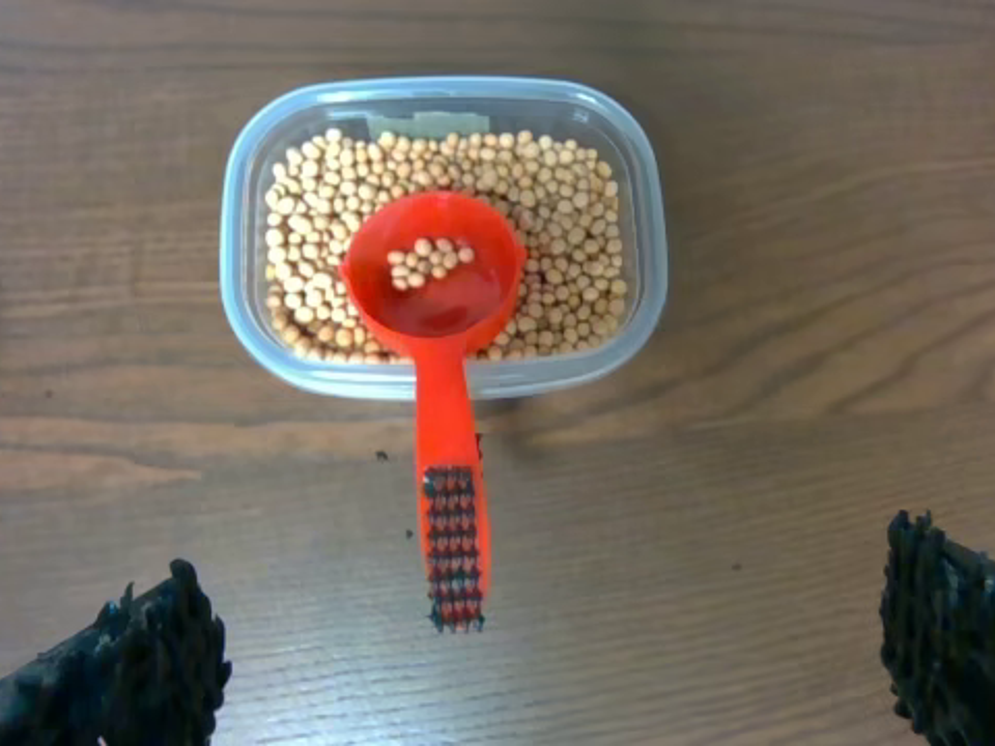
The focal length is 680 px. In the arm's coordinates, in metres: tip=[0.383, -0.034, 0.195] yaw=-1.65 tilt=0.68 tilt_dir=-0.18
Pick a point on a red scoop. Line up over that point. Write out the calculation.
Red scoop: at (442, 320)
Where the gripper would land: (494, 572)
Error right in the picture ≈ -0.020 m
Error up in the picture ≈ 0.091 m
Picture right, in the arm's axes = (cos(yaw), sin(yaw)) = (cos(-1.65), sin(-1.65)) = (-0.079, -0.997)
Picture up, in the arm's axes = (-sin(yaw), cos(yaw)) = (0.997, -0.079)
Move = error right × picture right + error up × picture up = -0.020 × (-0.079, -0.997) + 0.091 × (0.997, -0.079) = (0.092, 0.013) m
Target = tip + move = (0.383, -0.034) + (0.092, 0.013) = (0.475, -0.021) m
Distance to move = √(0.092² + 0.013²) = 0.093 m
Lined up before moving (within 0.02 m)? 0.093 ≥ 0.02, so no
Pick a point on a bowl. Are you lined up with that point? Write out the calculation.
Bowl: at (430, 106)
Where the gripper would land: (494, 572)
Error right in the picture ≈ -0.028 m
Error up in the picture ≈ 0.170 m
Picture right, in the arm's axes = (cos(yaw), sin(yaw)) = (cos(-1.65), sin(-1.65)) = (-0.079, -0.997)
Picture up, in the arm's axes = (-sin(yaw), cos(yaw)) = (0.997, -0.079)
Move = error right × picture right + error up × picture up = -0.028 × (-0.079, -0.997) + 0.170 × (0.997, -0.079) = (0.172, 0.014) m
Target = tip + move = (0.383, -0.034) + (0.172, 0.014) = (0.555, -0.020) m
Distance to move = √(0.172² + 0.014²) = 0.173 m
Lined up (within 0.02 m)? 0.173 ≥ 0.02, so no
